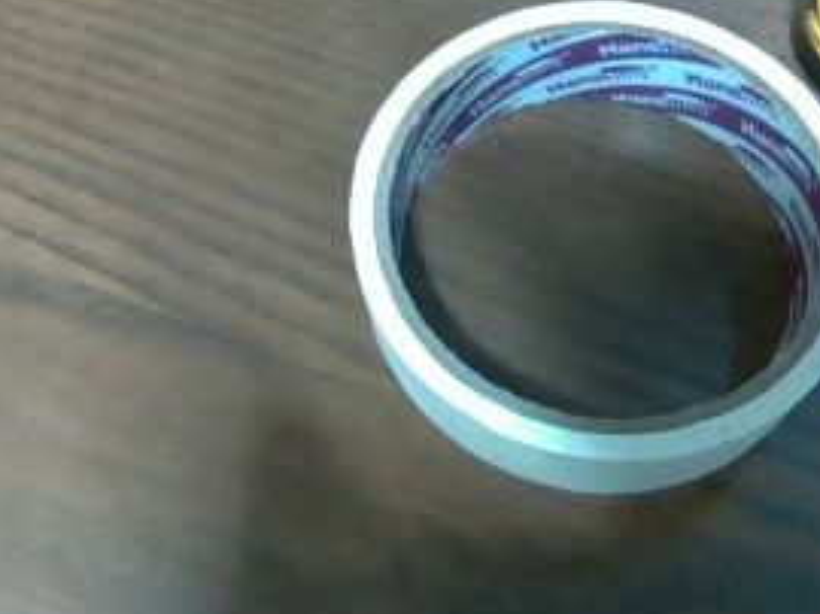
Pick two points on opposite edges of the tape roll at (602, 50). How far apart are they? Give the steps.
Physical size ≈ 8.9 cm
Edges: (425, 60), (779, 415)
Size in the image = √((779 − 425)² + (415 − 60)²) = 501 px
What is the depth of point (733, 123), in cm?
19.6
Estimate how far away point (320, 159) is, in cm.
21.1
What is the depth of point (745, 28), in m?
0.218
